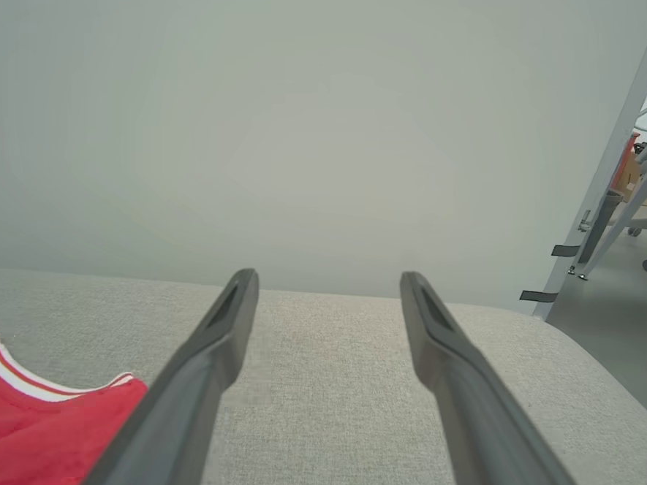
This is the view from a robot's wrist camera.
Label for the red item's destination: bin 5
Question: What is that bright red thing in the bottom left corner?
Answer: It looks like a red piece of clothing with a striped white and red trim.

Question: Tell me: the surface at [82, 294] or the pale wall at [289, 132], which is nearer the camera?
Answer: surface at [82, 294]

Question: From the camera, how far is the surface at [236, 412] (cm)? Leave out the unit.
Answer: 25.1

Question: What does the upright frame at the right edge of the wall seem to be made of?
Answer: Probably metal

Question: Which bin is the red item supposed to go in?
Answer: The red item should go in bin 5.

Question: What's the range from the camera to the surface at [620, 432] (cm)? Leave out the unit.
Answer: 28.9

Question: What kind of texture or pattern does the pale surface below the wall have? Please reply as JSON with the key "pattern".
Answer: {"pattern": "fine speckled"}

Question: So which is further, the surface at [265, 16] or the surface at [25, 259]?
Answer: surface at [25, 259]

